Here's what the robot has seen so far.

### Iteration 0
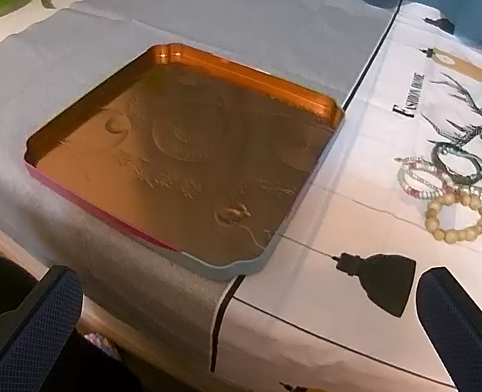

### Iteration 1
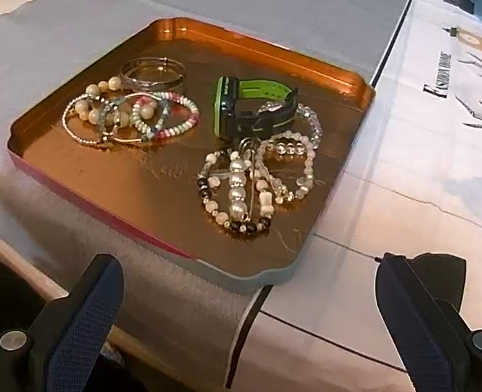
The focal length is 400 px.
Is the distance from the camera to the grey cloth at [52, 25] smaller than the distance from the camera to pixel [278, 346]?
nope

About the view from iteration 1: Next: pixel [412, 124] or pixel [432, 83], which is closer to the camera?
Pixel [412, 124], it seems.

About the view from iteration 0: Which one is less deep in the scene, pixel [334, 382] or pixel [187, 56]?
It looks like pixel [334, 382] is nearer.

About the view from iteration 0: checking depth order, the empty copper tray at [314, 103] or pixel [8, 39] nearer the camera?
That's the empty copper tray at [314, 103].

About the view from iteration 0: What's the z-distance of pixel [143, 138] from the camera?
I'd estimate 14.7 inches.

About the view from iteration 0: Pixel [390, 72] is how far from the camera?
About 19.7 inches from the camera.

